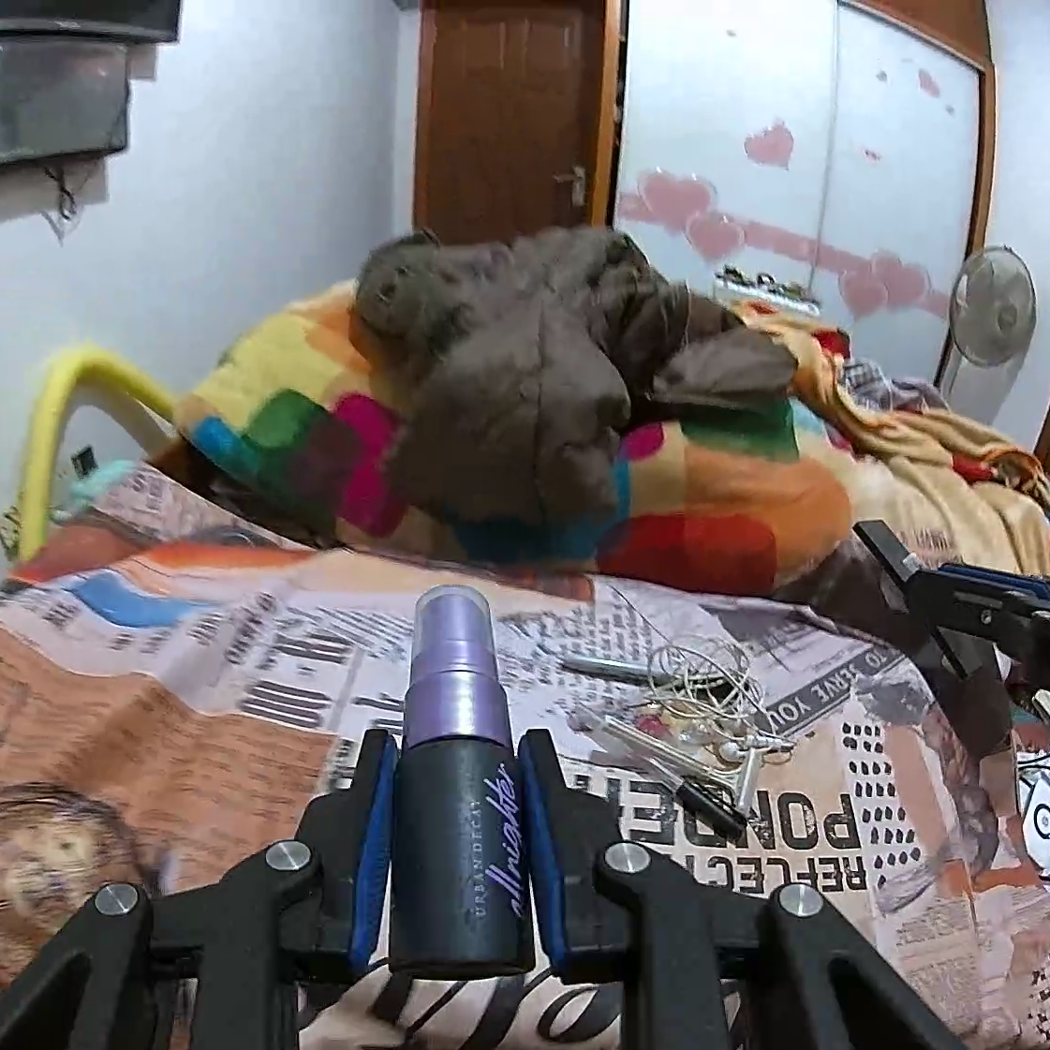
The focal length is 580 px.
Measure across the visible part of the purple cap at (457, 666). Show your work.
True span ≈ 1.9 cm
Edges: (410, 666), (496, 666)
Span in pixels = 496 − 410 = 86 px
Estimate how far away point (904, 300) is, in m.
1.460
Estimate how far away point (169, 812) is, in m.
0.281
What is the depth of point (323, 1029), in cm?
21.5
